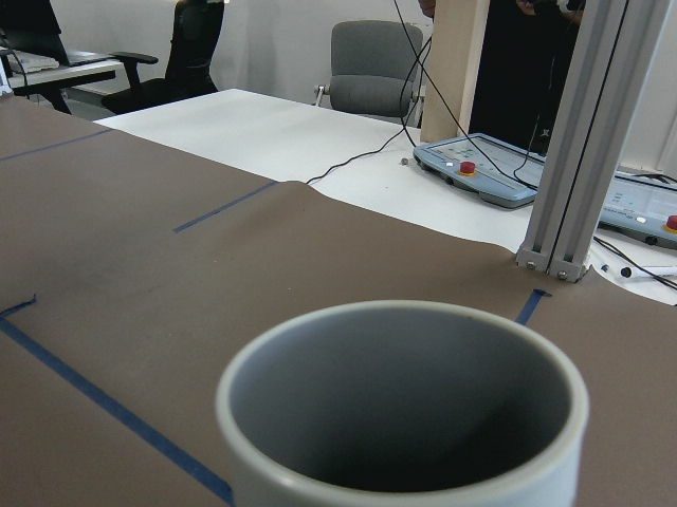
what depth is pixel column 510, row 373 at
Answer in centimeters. 13.3 centimeters
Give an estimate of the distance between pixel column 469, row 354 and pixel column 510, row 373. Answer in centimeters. 1.3 centimeters
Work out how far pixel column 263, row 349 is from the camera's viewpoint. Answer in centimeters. 13.3 centimeters
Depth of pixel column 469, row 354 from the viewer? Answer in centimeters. 14.2 centimeters
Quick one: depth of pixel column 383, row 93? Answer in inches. 90.3 inches
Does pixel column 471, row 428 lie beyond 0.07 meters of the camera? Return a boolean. true
